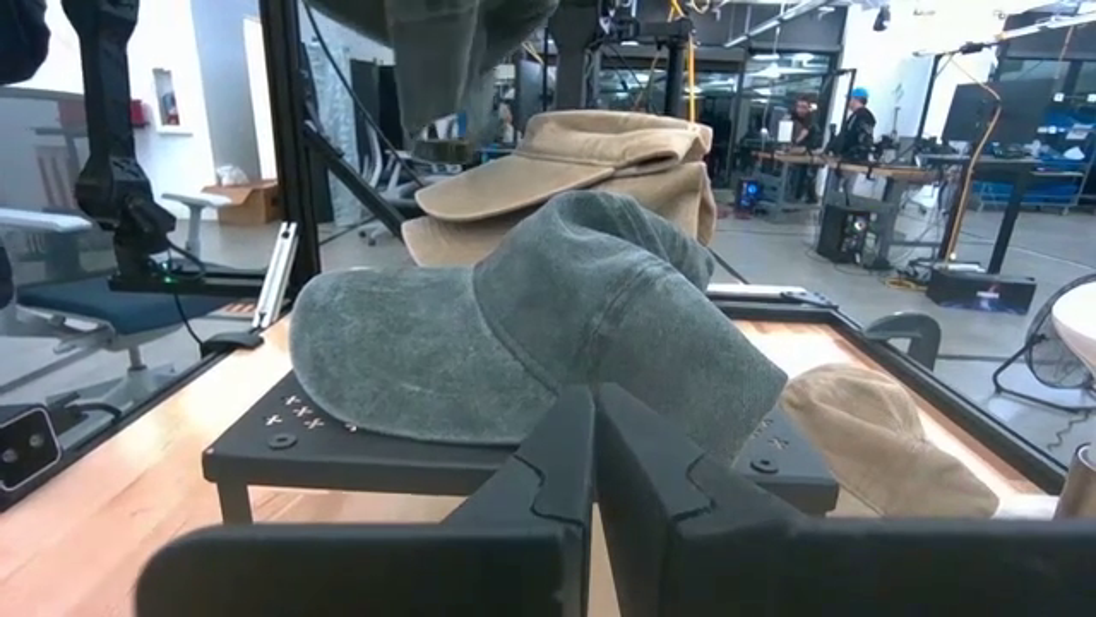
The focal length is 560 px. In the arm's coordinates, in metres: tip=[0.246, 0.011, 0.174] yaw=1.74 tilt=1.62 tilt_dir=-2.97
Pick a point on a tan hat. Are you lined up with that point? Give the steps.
Tan hat: at (574, 156)
Where the gripper would land, going straight down: below the picture
Offset right in the picture ≈ 0.005 m
Offset up in the picture ≈ 0.257 m
Picture right, in the arm's axes = (cos(yaw), sin(yaw)) = (cos(1.74), sin(1.74)) = (-0.168, 0.986)
Picture up, in the arm's axes = (-sin(yaw), cos(yaw)) = (-0.986, -0.168)
Move = offset right · picture right + offset up · picture up = 0.005 · (-0.168, 0.986) + 0.257 · (-0.986, -0.168) = (-0.254, -0.038) m
Goal = tip + move = (0.246, 0.011) + (-0.254, -0.038) = (-0.008, -0.027) m
Distance to move = √((-0.254)² + (-0.038)²) = 0.257 m
Lined up (within 0.02 m)? 0.257 ≥ 0.02, so no
